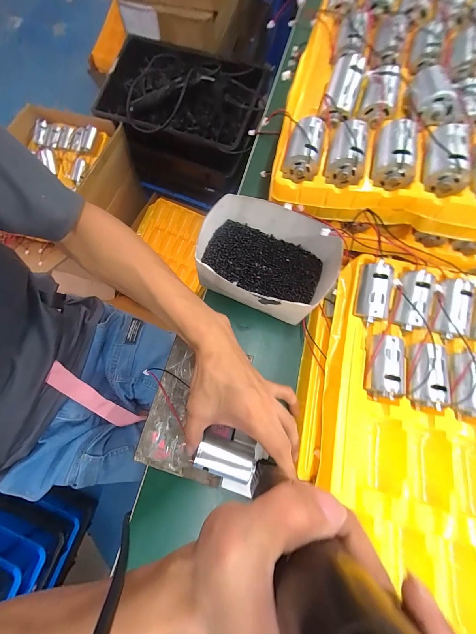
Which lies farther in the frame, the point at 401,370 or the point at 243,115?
the point at 243,115

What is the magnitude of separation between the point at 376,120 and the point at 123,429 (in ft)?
1.722

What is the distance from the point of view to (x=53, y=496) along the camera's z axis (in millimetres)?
843

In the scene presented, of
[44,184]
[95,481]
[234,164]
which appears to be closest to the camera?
[44,184]

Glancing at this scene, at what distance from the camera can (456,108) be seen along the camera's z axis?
0.867ft

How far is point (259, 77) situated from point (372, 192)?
67.5 cm

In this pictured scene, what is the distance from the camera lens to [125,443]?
404 millimetres

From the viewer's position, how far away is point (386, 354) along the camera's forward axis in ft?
0.899

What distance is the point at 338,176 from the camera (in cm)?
26.2

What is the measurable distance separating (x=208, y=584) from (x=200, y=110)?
0.929 meters

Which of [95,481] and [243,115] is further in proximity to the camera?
[243,115]

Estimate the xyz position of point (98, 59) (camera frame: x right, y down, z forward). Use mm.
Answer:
(-585, -1074, 1037)

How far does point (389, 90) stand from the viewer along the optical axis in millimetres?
276

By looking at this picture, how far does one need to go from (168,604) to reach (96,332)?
343 millimetres

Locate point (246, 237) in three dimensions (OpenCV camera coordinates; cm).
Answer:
(0.9, -10.5, 34.9)

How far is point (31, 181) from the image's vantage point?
21.5 cm

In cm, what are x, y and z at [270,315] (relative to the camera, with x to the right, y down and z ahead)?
(3.9, -0.2, 34.0)

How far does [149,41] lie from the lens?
716 mm

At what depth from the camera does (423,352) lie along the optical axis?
28.0 centimetres

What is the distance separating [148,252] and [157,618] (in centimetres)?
28.0

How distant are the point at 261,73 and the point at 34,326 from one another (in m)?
0.809

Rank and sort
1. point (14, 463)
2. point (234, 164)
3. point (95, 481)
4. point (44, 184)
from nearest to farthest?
point (44, 184), point (14, 463), point (95, 481), point (234, 164)
